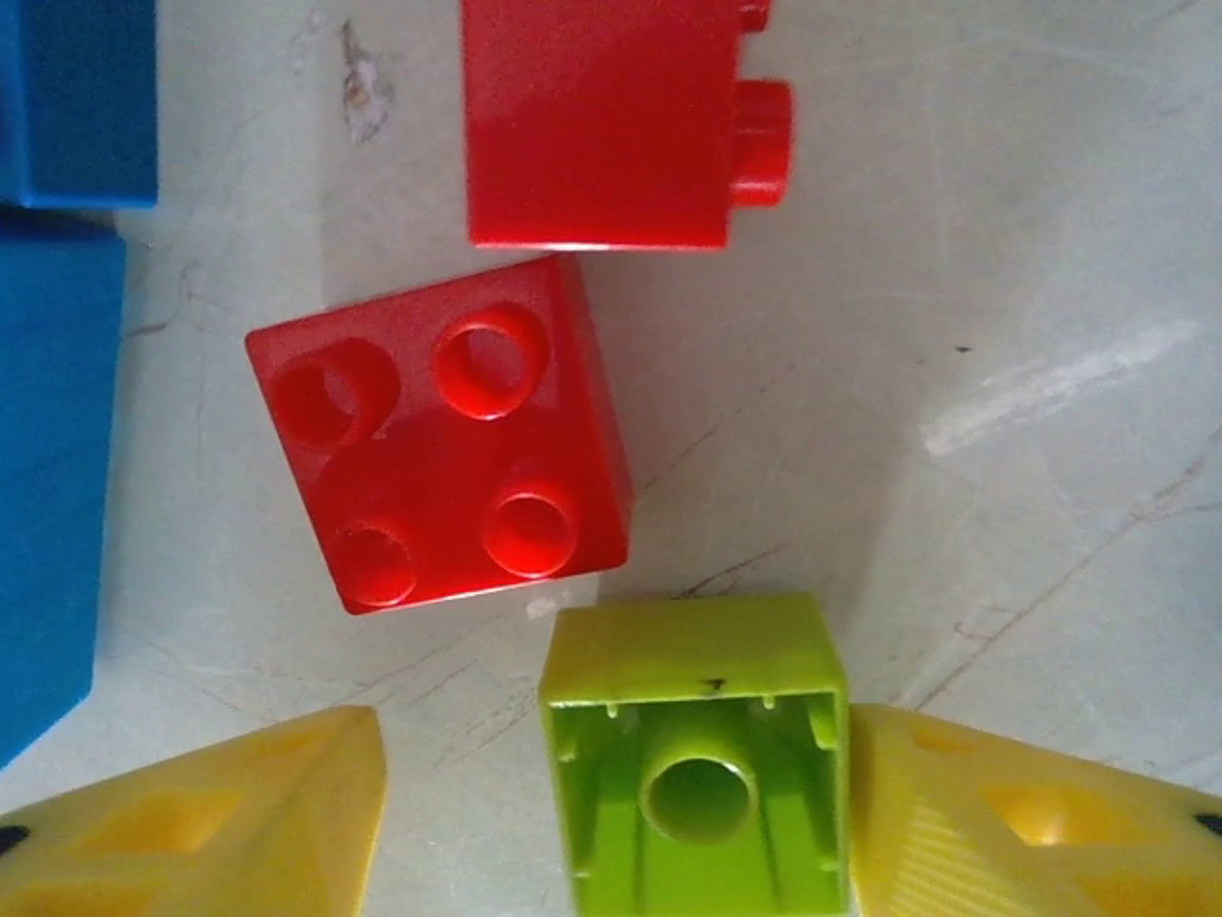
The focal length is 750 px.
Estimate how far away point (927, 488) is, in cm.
9.1
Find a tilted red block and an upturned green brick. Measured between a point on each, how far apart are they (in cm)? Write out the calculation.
Tilted red block: pixel (440, 459), depth ~ 7.1 cm
Upturned green brick: pixel (692, 774), depth ~ 8.7 cm
Gap across the image ~ 4.5 cm
Depth gap = 8.7 - 7.1 = 1.6 cm
Total distance = sqrt(gap across the image**2 + depth gap**2) = sqrt(4.5**2 + 1.6**2) = 4.8 cm
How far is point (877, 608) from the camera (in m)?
0.096
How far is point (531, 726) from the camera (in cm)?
10.6
